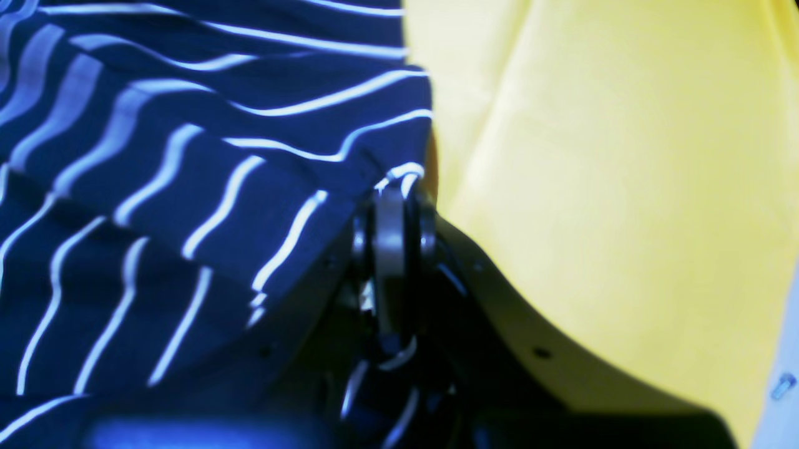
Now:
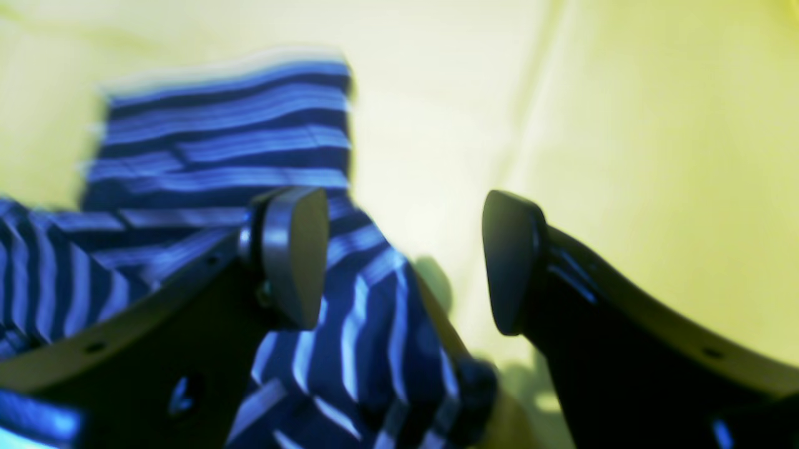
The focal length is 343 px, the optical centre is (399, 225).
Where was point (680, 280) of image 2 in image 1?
[645, 262]
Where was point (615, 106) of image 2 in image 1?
[588, 74]
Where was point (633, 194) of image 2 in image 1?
[604, 169]
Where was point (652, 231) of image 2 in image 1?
[620, 210]
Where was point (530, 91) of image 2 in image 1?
[503, 43]
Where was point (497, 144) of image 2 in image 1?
[466, 100]
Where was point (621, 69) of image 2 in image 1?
[594, 35]
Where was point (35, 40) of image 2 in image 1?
out of view
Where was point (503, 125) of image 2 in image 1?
[473, 78]
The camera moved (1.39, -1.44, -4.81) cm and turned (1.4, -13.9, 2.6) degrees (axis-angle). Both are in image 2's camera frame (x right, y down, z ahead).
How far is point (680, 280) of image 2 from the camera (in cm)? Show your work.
In image 1: (645, 262)
Lens distortion: small
Without the rotation = (645, 262) rotated by (-1.4, 13.9, -2.6) degrees = (805, 265)
Parallax in x = 805 − 680 = 125 px
Pixels from centre = 805 − 399 = 406 px
Depth = (focal length × move right − pixels from centre × move ahead) / parallax = (343 × 1.39 − 406 × (-4.81)) / 125 = (476.77 − (-1952.86)) / 125 = 2429.63 / 125 = 19.4 cm
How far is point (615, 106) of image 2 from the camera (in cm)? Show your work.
In image 1: (588, 74)
Lens distortion: small
Without the rotation = (588, 74) rotated by (-1.4, 13.9, -2.6) degrees = (704, 45)
Parallax in x = 704 − 615 = 89 px
Pixels from centre = 704 − 399 = 305 px
Depth = (focal length × move right − pixels from centre × move ahead) / parallax = (343 × 1.39 − 305 × (-4.81)) / 89 = (476.77 − (-1467.05)) / 89 = 1943.82 / 89 = 21.8 cm
